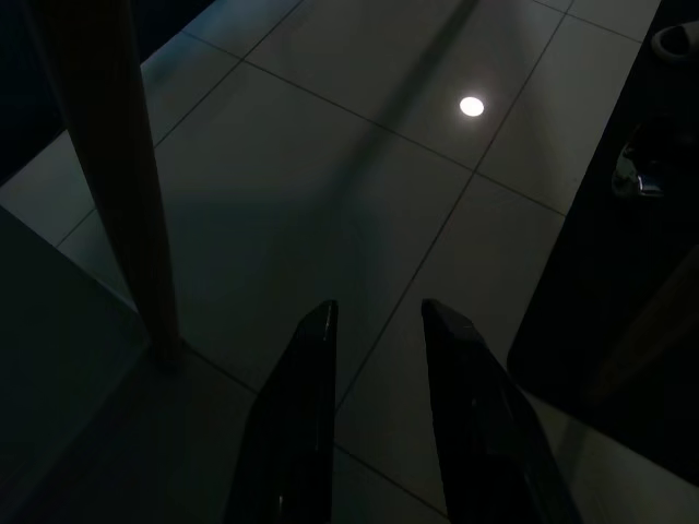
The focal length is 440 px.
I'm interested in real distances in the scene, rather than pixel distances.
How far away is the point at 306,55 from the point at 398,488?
34.76 inches

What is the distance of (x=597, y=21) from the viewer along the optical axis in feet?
3.39

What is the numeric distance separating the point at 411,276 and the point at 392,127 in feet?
1.07

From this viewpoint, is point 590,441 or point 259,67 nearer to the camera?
point 590,441

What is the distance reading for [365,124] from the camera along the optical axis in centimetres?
90.5

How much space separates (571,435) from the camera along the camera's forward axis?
679 millimetres

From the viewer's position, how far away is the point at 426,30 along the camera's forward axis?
3.305 ft

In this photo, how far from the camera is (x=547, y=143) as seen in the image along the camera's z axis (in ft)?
2.95

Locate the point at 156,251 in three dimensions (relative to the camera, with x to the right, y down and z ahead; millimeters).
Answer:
(-188, -10, 413)

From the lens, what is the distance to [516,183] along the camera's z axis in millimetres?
865

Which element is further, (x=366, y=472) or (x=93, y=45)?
(x=366, y=472)

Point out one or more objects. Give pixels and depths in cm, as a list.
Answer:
- wooden leg [115,175]: 31.5 cm

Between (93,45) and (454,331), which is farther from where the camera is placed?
(93,45)

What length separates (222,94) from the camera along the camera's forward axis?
0.92m

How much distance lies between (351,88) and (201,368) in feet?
2.11

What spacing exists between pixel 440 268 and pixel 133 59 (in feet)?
2.06

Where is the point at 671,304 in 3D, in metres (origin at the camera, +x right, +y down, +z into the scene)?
(0.308, 0.041, 0.416)

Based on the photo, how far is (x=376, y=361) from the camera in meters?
0.73
